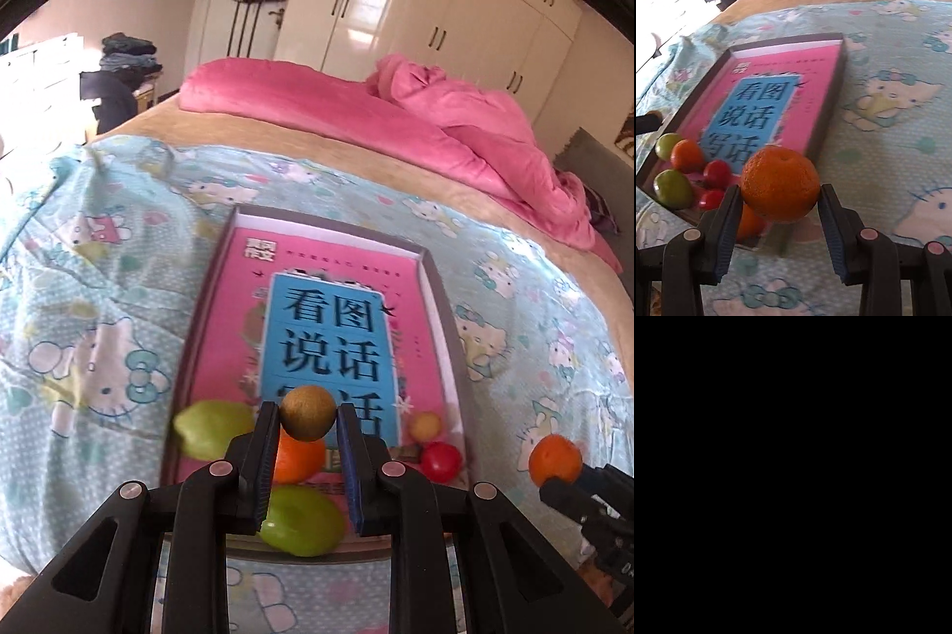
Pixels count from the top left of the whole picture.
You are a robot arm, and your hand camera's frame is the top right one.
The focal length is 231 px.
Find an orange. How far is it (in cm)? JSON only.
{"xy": [780, 187], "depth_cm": 10.4}
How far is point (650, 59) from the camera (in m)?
1.160
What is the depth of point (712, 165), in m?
0.240
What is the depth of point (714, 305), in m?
0.166
